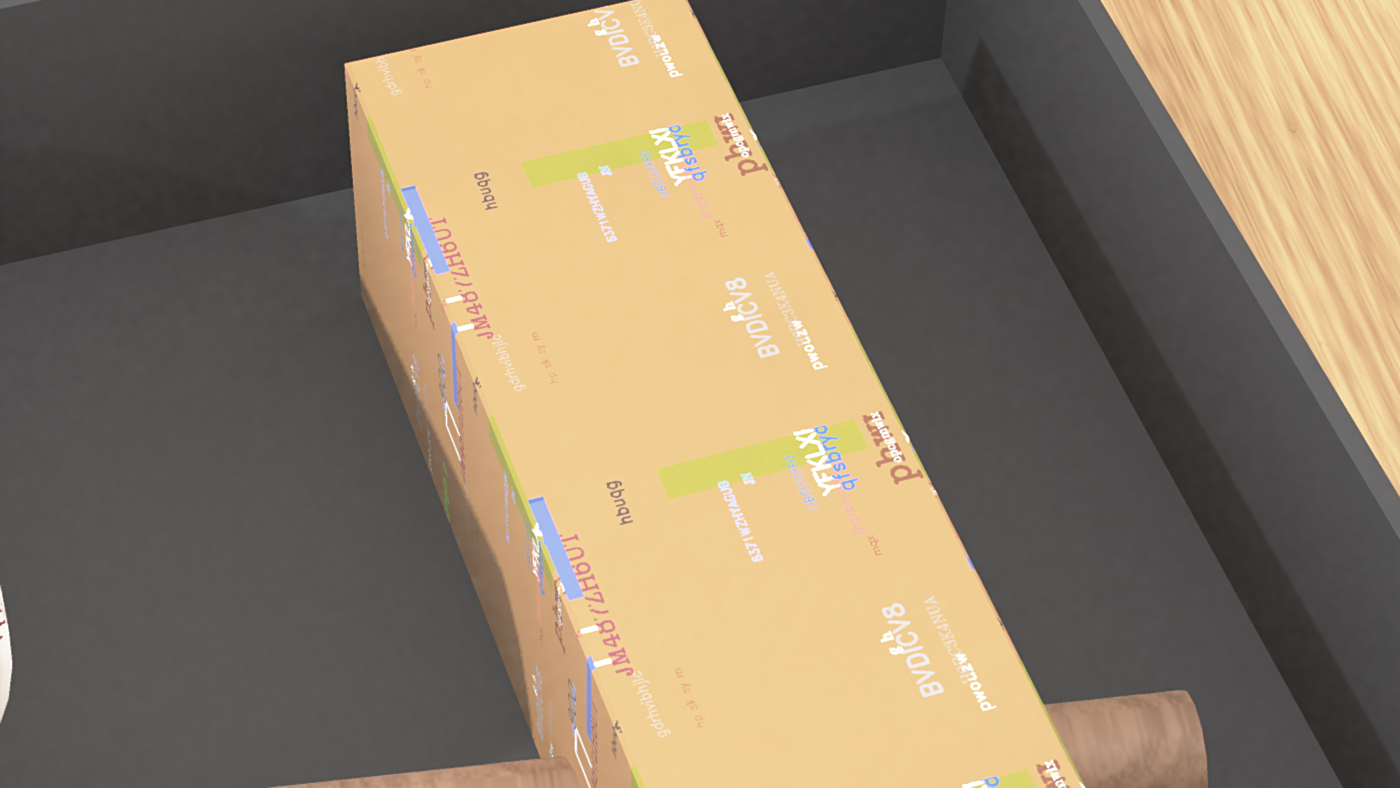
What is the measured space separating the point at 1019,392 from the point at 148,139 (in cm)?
19.1

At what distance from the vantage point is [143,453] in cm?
72.8

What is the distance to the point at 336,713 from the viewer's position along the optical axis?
68.5cm

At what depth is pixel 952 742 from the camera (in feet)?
1.966

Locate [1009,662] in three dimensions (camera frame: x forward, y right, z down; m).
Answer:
(0.611, 0.053, 0.046)

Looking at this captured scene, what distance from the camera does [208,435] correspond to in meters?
0.731

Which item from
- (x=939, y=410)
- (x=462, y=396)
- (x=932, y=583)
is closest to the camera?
(x=932, y=583)

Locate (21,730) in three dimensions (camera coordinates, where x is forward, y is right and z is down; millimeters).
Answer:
(681, -130, 65)

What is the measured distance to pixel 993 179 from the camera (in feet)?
2.576

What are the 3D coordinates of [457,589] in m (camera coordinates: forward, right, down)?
(0.706, -0.048, 0.039)

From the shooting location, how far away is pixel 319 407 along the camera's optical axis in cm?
73.7

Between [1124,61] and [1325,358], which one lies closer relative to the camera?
[1124,61]

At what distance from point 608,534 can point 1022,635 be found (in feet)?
0.367

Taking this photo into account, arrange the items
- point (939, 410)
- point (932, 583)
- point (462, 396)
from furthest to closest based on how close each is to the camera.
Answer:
point (939, 410), point (462, 396), point (932, 583)

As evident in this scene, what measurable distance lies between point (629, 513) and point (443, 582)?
0.087 meters

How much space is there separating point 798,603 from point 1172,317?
130 millimetres

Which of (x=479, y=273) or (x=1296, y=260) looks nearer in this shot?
(x=479, y=273)

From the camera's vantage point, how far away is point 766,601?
61.8 centimetres

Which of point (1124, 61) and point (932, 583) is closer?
point (932, 583)

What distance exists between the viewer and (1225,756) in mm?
684

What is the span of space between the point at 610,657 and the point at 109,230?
208mm

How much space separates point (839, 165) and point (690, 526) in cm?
17.8

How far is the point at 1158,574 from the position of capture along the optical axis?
71.3 cm
